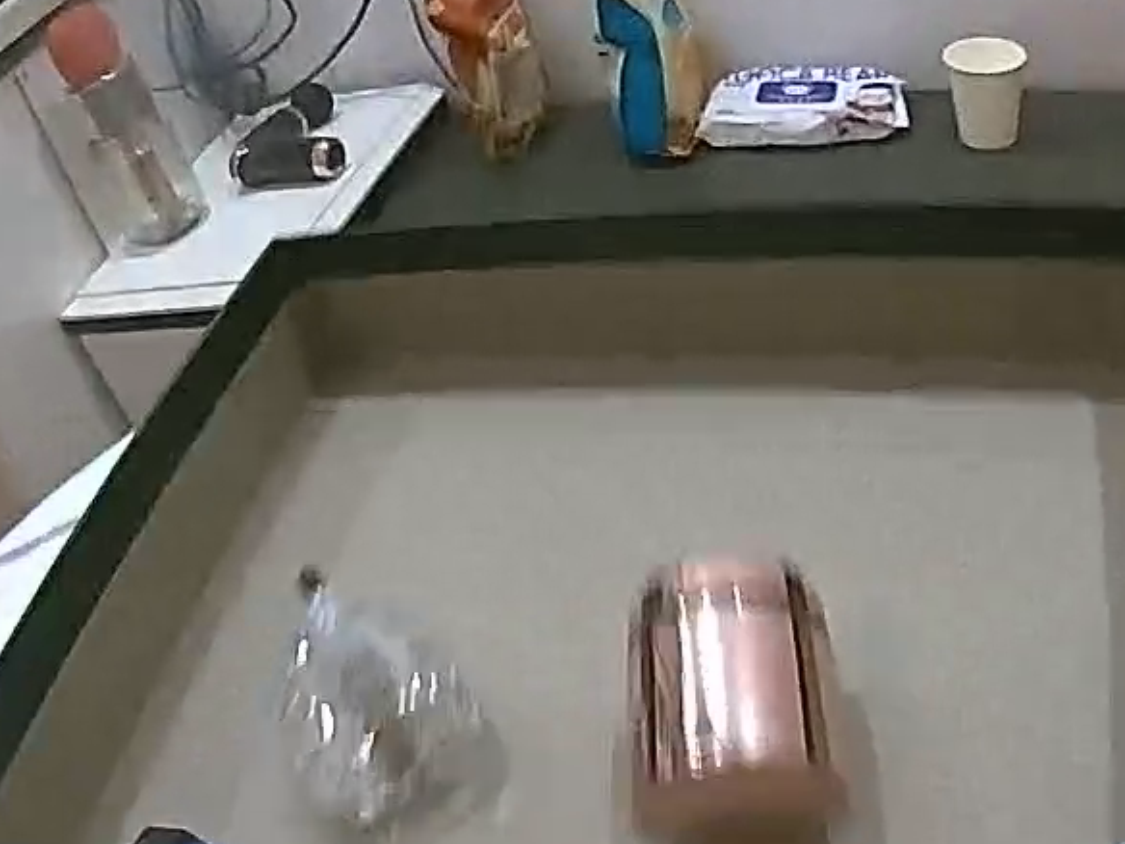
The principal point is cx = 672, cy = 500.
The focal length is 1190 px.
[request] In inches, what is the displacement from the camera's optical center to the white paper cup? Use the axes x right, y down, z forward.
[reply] (11.3, -16.1, 37.9)
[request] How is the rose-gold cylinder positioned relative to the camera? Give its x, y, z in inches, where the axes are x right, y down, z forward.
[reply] (0.6, 1.2, 9.5)
